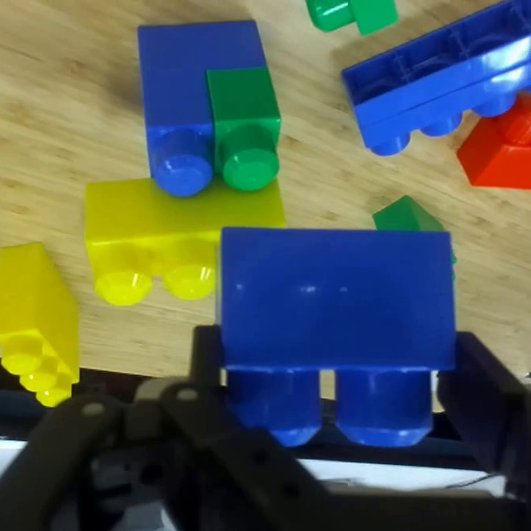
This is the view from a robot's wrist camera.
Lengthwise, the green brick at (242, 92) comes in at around 61 mm.
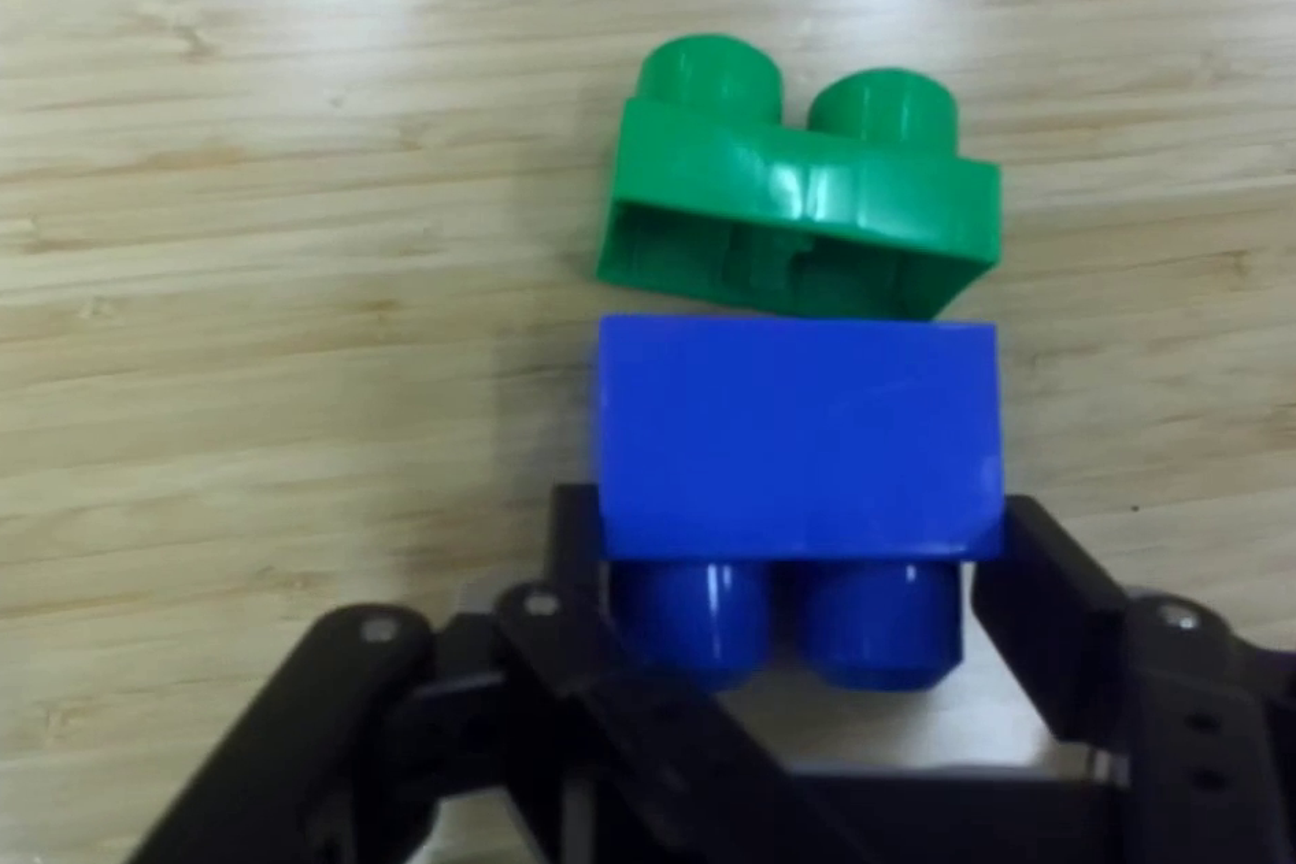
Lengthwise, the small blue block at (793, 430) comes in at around 62 mm.
